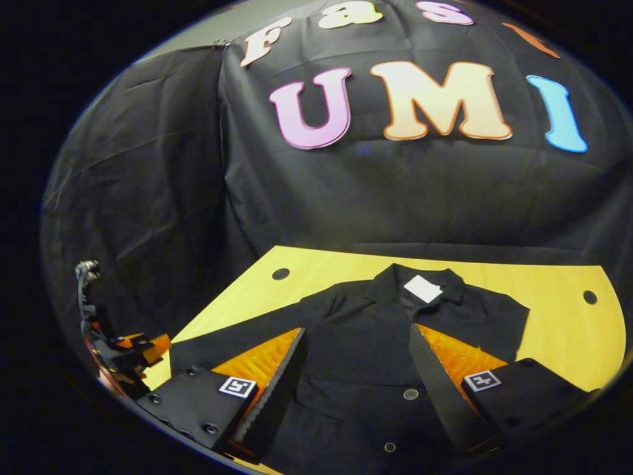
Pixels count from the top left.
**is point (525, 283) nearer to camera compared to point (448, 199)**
yes

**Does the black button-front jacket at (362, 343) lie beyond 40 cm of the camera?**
no

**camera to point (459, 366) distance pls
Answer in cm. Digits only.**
6.9

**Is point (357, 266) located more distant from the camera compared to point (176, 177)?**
no

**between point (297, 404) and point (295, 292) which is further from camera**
point (295, 292)

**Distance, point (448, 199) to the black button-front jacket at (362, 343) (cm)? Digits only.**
50.4

